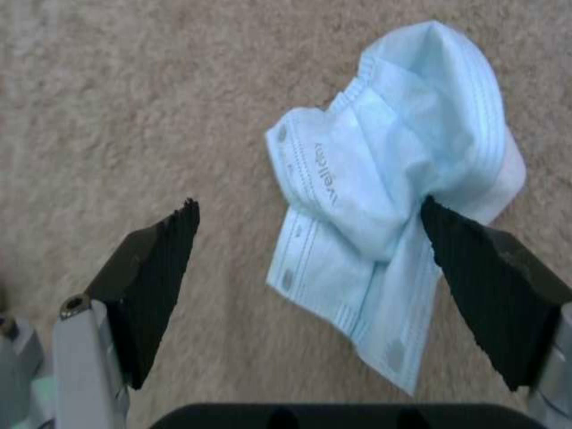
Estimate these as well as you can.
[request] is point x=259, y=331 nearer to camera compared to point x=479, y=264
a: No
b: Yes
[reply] a
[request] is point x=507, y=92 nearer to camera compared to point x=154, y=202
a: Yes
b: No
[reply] a
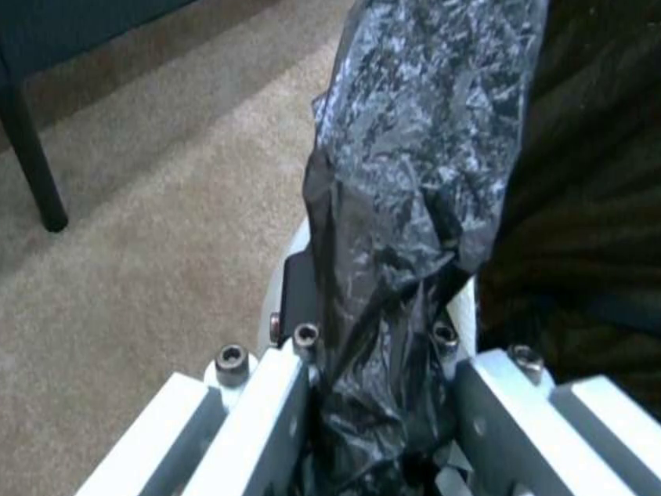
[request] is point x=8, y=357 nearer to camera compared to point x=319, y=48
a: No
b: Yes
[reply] b
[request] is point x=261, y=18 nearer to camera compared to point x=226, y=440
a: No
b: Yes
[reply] a
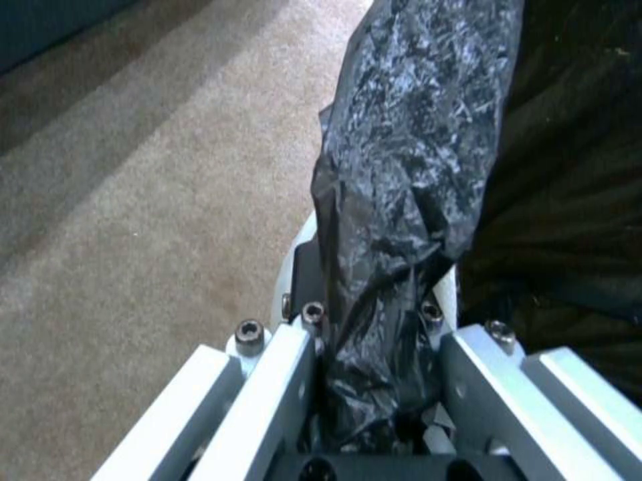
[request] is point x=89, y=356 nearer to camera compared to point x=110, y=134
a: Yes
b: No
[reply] a
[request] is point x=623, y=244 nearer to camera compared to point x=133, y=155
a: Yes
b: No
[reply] a
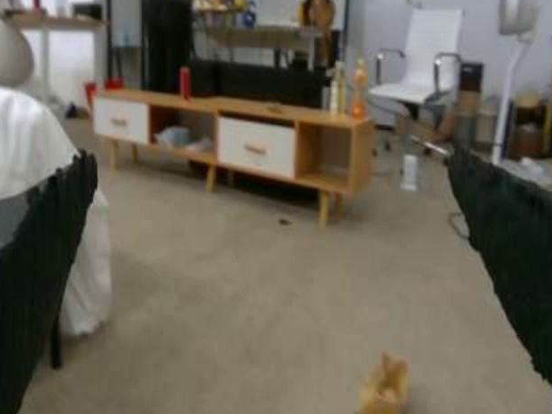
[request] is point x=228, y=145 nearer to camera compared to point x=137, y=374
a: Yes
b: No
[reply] b
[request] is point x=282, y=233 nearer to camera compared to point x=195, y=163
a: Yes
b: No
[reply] a
